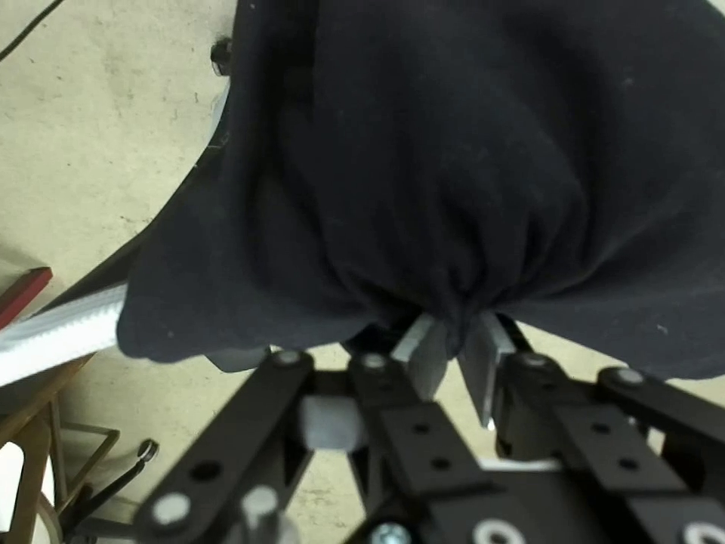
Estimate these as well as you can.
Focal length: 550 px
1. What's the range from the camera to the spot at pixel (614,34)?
It's 169 mm away.
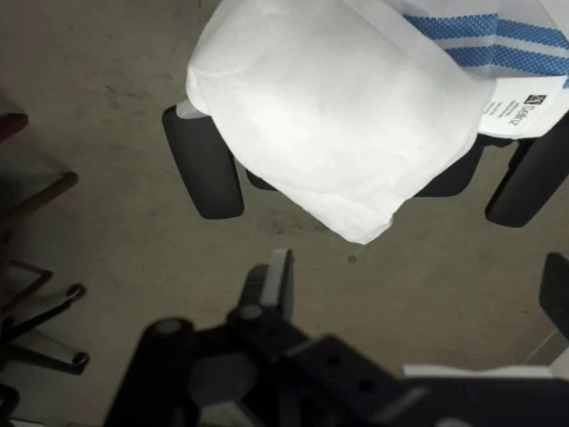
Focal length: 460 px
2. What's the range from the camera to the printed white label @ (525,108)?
It's 239 mm away.
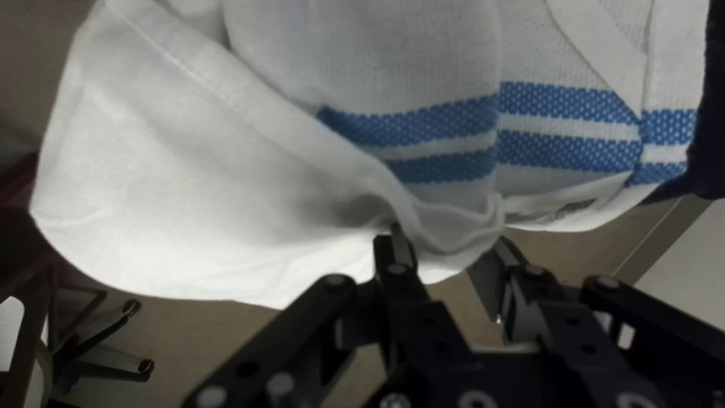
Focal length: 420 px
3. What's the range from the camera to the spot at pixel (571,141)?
It's 121 mm away.
